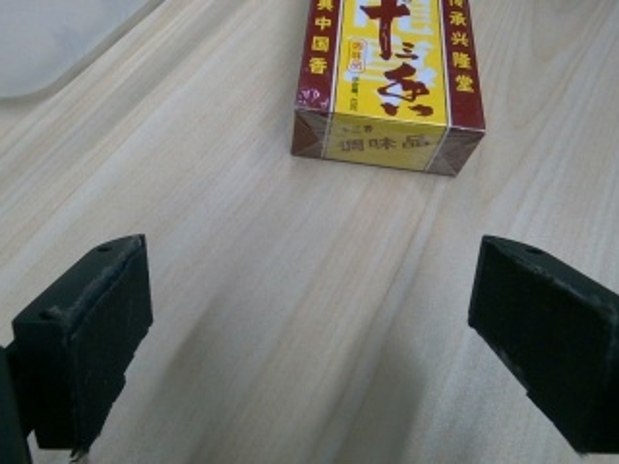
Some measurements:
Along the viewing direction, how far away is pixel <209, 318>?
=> Looking through the camera, pixel <209, 318> is about 4.7 inches away.
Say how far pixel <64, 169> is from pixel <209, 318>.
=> Measured in 3D, the distance from pixel <64, 169> to pixel <209, 318> is 2.9 inches.
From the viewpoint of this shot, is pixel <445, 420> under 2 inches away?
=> Nope
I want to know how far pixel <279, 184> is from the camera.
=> The distance from the camera to pixel <279, 184> is 5.7 inches.
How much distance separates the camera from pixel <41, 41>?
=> The depth of pixel <41, 41> is 6.4 inches.
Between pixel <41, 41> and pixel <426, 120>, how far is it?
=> In the real scene, pixel <426, 120> and pixel <41, 41> are separated by 6.1 inches, point to point.
